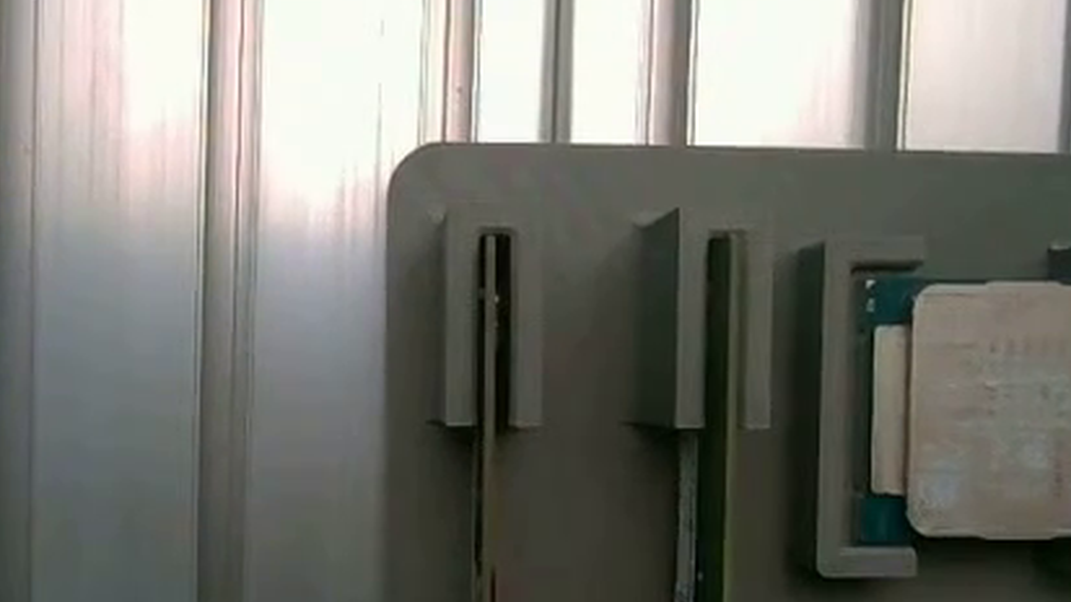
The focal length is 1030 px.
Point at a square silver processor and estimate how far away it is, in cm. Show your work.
Location: (1030, 374)
Edge pixels: (1028, 284), (1028, 538)
Size in pixels = 538 - 284 = 254 px
True size ≈ 4.3 cm
Depth = focal length * true size / size in pixels = 1030 * 4.3 / 254 = 17.4 cm
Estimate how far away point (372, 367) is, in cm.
18.7
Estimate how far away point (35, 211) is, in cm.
18.5
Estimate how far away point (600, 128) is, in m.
0.187
